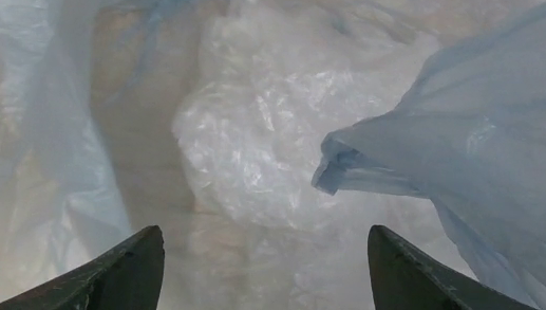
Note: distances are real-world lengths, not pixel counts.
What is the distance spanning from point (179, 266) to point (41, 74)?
14.4 cm

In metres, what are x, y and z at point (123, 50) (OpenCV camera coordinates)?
(-0.091, -0.063, 0.280)

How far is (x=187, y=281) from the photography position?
0.274 metres

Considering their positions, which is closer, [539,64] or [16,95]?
[539,64]

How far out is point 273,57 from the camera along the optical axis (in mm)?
274

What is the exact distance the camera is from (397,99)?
0.884ft

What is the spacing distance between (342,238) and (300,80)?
9.7 cm

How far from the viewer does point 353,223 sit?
0.269 metres

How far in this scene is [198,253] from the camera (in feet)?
0.898

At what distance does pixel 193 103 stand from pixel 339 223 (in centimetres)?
11.3

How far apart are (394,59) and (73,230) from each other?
0.719 feet

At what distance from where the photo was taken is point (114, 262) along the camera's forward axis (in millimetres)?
106

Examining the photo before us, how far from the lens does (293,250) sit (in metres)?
0.271

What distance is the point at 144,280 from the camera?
0.124 meters

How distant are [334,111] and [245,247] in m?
0.096

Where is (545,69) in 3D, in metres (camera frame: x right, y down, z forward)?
(0.157, -0.049, 0.261)

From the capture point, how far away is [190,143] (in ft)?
0.905

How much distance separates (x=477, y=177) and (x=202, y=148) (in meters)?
0.163

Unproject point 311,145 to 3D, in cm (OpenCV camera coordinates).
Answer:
(2.3, -0.5, 27.2)
